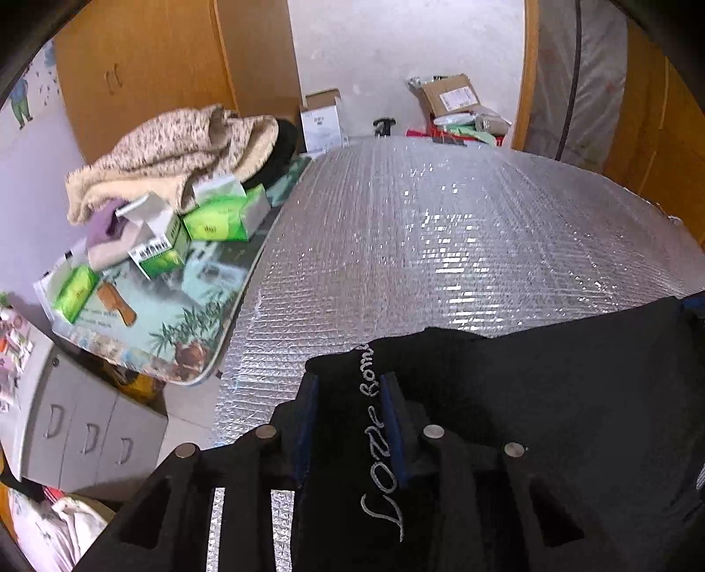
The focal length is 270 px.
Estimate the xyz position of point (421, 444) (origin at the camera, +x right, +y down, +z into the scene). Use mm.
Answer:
(22, 41, 72)

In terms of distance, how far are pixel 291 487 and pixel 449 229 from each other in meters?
0.190

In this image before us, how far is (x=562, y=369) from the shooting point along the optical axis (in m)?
0.105

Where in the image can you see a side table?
(190, 326)

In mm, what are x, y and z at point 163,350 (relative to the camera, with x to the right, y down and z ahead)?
(-251, 57, 299)

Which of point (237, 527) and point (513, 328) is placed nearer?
point (237, 527)

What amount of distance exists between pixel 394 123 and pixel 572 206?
1.006 m

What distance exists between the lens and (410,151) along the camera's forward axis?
11.27 inches

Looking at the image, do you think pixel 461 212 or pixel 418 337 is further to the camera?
pixel 461 212

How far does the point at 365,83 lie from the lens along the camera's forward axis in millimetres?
832

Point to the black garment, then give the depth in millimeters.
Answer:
(551,396), 98 millimeters

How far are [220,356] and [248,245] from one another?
0.621ft

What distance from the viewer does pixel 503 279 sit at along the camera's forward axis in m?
0.154

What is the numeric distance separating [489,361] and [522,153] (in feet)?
1.199

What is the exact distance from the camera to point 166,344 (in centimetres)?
30.4

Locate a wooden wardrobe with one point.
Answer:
(154, 71)

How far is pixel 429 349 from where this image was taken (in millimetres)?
129

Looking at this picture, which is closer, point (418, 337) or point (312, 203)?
point (418, 337)

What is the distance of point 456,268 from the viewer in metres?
0.164

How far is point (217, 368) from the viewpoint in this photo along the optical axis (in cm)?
29.2

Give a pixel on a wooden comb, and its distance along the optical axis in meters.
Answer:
[117, 299], 0.367 meters
